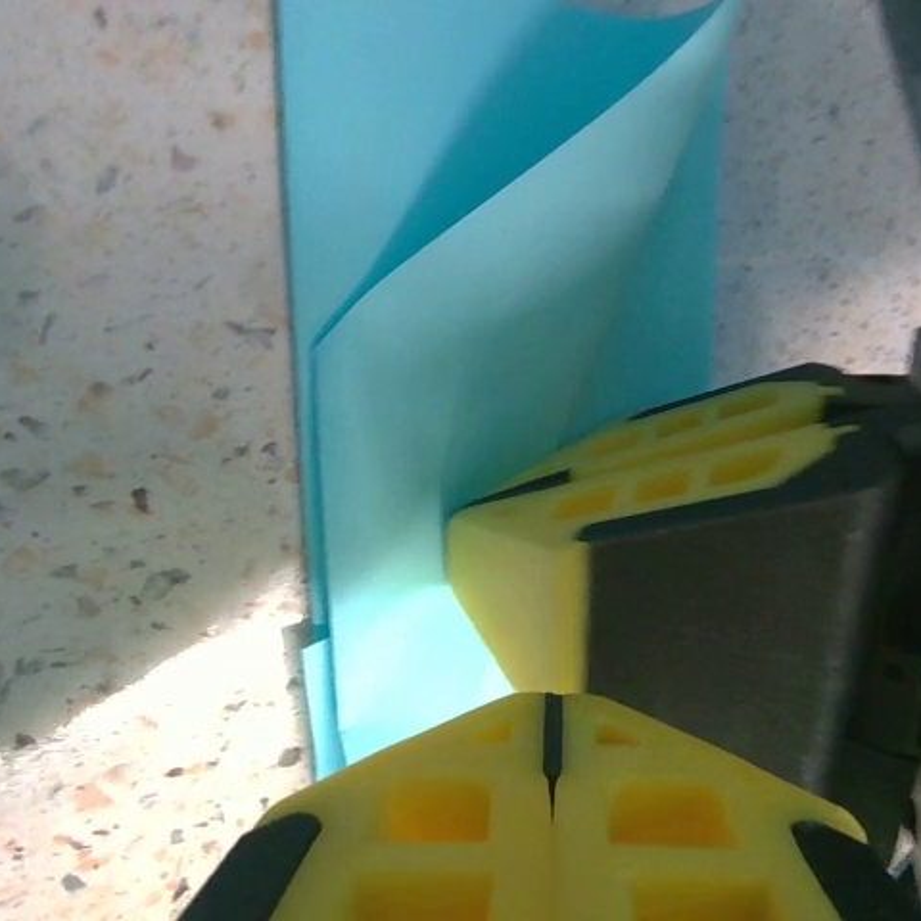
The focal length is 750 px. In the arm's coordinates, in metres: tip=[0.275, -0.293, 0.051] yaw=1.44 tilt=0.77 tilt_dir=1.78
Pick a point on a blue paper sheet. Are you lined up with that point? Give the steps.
Blue paper sheet: at (499, 162)
Spot straight below the gripper: (386, 622)
Gap right in the image ≈ 0.025 m
Gap up in the image ≈ 0.073 m
Image right, in the arm's axes = (cos(yaw), sin(yaw)) = (cos(1.44), sin(1.44)) = (0.130, 0.991)
Image up, in the arm's axes = (-sin(yaw), cos(yaw)) = (-0.991, 0.130)
Move = gap right × image right + gap up × image up = 0.025 × (0.130, 0.991) + 0.073 × (-0.991, 0.130) = (-0.069, 0.034) m
New position = tip + move = (0.275, -0.293) + (-0.069, 0.034) = (0.206, -0.259) m
Distance to move = √((-0.069)² + 0.034²) = 0.077 m
Lined up (within 0.02 m)? 0.077 ≥ 0.02, so no
